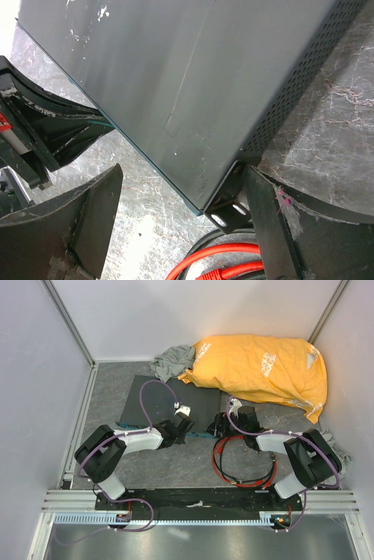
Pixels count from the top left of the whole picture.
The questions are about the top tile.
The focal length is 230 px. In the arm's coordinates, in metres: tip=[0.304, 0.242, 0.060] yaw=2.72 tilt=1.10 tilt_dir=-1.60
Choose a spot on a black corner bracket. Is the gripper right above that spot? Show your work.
Black corner bracket: pixel (230, 207)
Spot straight below the gripper: (186, 172)
Gap right in the image ≈ 0.016 m
Gap up in the image ≈ -0.027 m
Image right, in the arm's axes = (cos(yaw), sin(yaw)) = (cos(2.72), sin(2.72)) = (-0.912, 0.409)
Image up, in the arm's axes = (-sin(yaw), cos(yaw)) = (-0.409, -0.912)
Move = gap right · image right + gap up · image up = 0.016 · (-0.912, 0.409) + (-0.027) · (-0.409, -0.912) = (-0.004, 0.031) m
Goal = tip + move = (0.304, 0.242) + (-0.004, 0.031) = (0.300, 0.273) m
Distance to move = √((-0.004)² + 0.031²) = 0.031 m
Lined up (within 0.02 m)? 0.031 ≥ 0.02, so no
